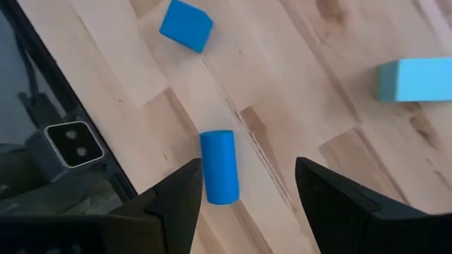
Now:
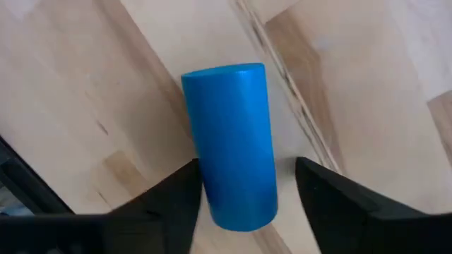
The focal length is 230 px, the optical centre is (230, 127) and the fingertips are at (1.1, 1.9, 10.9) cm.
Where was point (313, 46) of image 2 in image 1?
[262, 121]
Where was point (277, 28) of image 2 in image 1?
[246, 114]
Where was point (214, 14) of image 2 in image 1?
[218, 107]
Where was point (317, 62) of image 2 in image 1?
[264, 128]
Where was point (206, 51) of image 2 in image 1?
[214, 122]
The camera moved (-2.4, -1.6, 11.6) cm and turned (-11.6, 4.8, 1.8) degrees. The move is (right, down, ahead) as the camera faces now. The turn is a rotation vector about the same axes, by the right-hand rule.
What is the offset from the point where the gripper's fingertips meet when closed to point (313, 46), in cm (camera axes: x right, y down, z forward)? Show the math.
In image 1: (262, 121)
Lens distortion: small
Corrected for the turn = (262, 121) rotated by (11.6, -4.8, -1.8) degrees = (242, 73)
Shift in x = 242 − 313 = -71 px
Pixels from centre = 242 − 230 = 12 px
Depth = (focal length × move right − pixels from centre × move ahead) / shift = (230 × (-2.4) − 12 × 11.6) / (-71) = (-552 − 139.2) / (-71) = -691.2 / (-71) = 9.7 cm
Right of the camera = (x − centre x) × depth / focal length = (313 − 230) × 9.7 / 230 = 3.5 cm
Down from the camera = (y − centre y) × depth / focal length = (46 − 127) × 9.7 / 230 = -3.4 cm
Offset = (right, down, depth) − fingertips = (3.5, -3.4, 9.7) − (1.1, 1.9, 10.9) = (2.4, -5.3, -1.2) cm
Would closing now pinch that exact spot? no
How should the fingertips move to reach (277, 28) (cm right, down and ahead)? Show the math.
In image 1: (246, 114)
Lens distortion: small
Corrected for the turn = (246, 114) rotated by (11.6, -4.8, -1.8) degrees = (226, 66)
Shift in x = 226 − 277 = -51 px
Pixels from centre = 226 − 230 = -4 px
Depth = (focal length × move right − pixels from centre × move ahead) / shift = (230 × (-2.4) − (-4) × 11.6) / (-51) = (-552 − (-46.4)) / (-51) = -505.6 / (-51) = 9.9 cm
Right of the camera = (x − centre x) × depth / focal length = (277 − 230) × 9.9 / 230 = 2.0 cm
Down from the camera = (y − centre y) × depth / focal length = (28 − 127) × 9.9 / 230 = -4.3 cm
Offset = (right, down, depth) − fingertips = (2.0, -4.3, 9.9) − (1.1, 1.9, 10.9) = (0.9, -6.2, -1.0) cm
Would closing now pinch that exact spot? no
